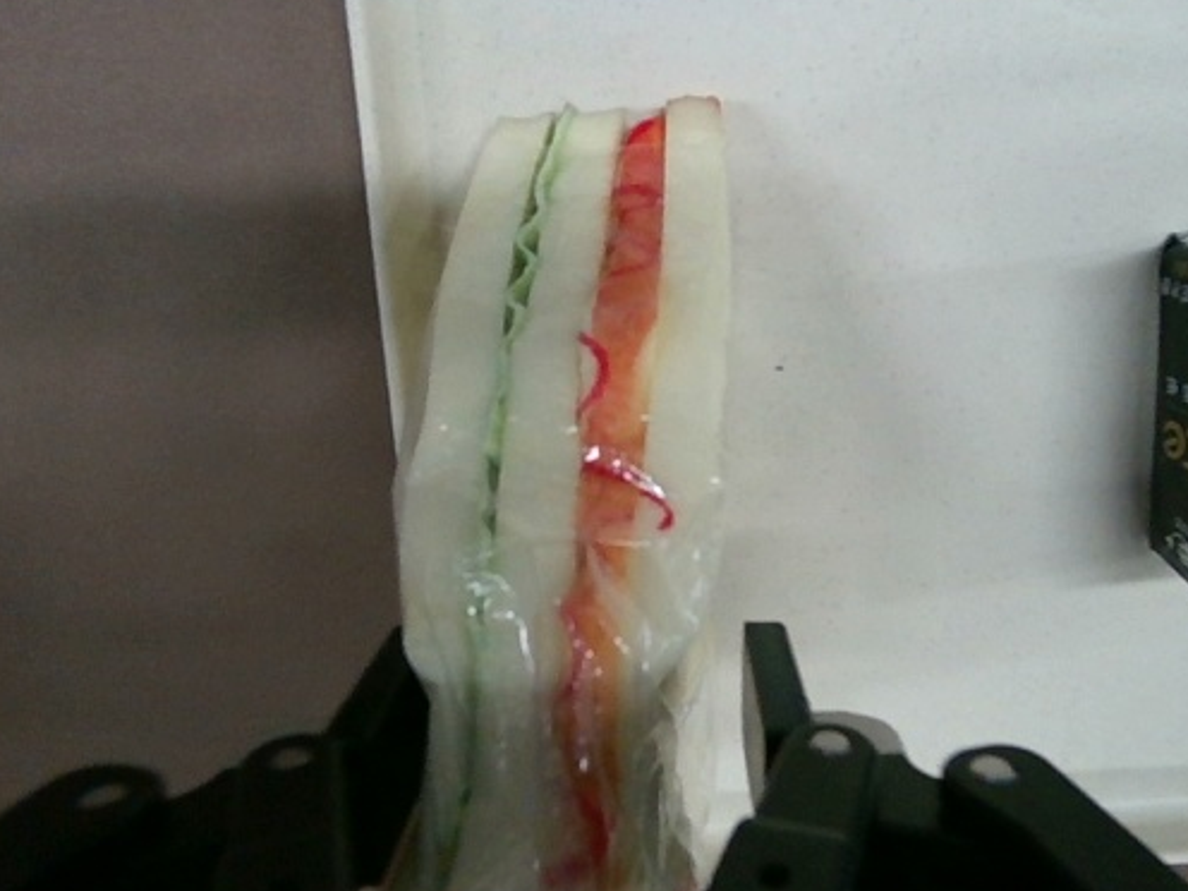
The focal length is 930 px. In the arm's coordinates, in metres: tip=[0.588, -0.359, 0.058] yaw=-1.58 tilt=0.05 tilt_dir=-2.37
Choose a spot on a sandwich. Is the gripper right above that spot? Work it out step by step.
Sandwich: pixel (590, 468)
Going straight down, the gripper lands at: (644, 656)
Error right in the picture ≈ -0.005 m
Error up in the picture ≈ 0.041 m
Picture right, in the arm's axes = (cos(yaw), sin(yaw)) = (cos(-1.58), sin(-1.58)) = (-0.009, -1.000)
Picture up, in the arm's axes = (-sin(yaw), cos(yaw)) = (1.000, -0.009)
Move = error right * picture right + error up * picture up = -0.005 * (-0.009, -1.000) + 0.041 * (1.000, -0.009) = (0.041, 0.005) m
Goal = tip + move = (0.588, -0.359) + (0.041, 0.005) = (0.629, -0.354) m
Distance to move = sqrt(0.041^2 + 0.005^2) = 0.041 m
Lined up (within 0.02 m)? 0.041 >= 0.02, so no
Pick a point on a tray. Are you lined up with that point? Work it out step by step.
Tray: pixel (1019, 61)
Going straight down, the gripper lands at: (644, 656)
Error right in the picture ≈ 0.079 m
Error up in the picture ≈ 0.105 m
Picture right, in the arm's axes = (cos(yaw), sin(yaw)) = (cos(-1.58), sin(-1.58)) = (-0.009, -1.000)
Picture up, in the arm's axes = (-sin(yaw), cos(yaw)) = (1.000, -0.009)
Move = error right * picture right + error up * picture up = 0.079 * (-0.009, -1.000) + 0.105 * (1.000, -0.009) = (0.104, -0.080) m
Goal = tip + move = (0.588, -0.359) + (0.104, -0.080) = (0.692, -0.439) m
Distance to move = sqrt(0.104^2 + (-0.080)^2) = 0.131 m
Lined up (within 0.02 m)? 0.131 >= 0.02, so no
